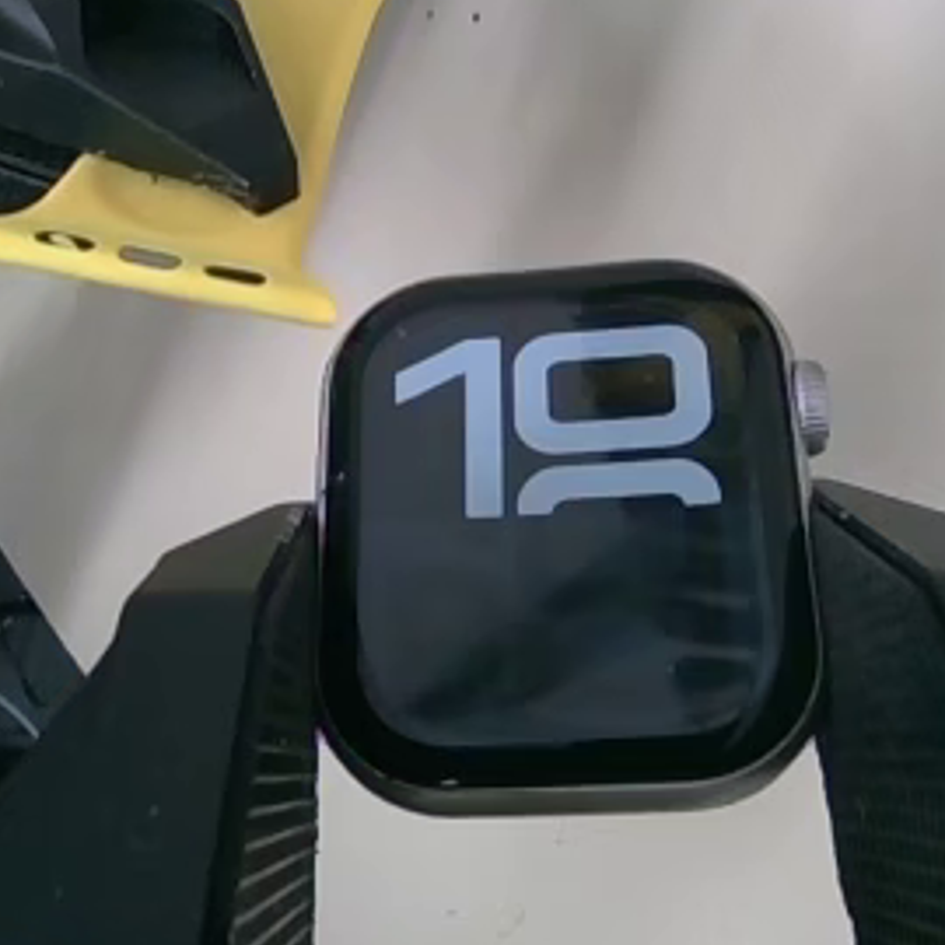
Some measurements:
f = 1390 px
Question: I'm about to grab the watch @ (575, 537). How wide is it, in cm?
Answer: roughly 3.4 cm

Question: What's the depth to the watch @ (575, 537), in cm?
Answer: roughly 9.7 cm

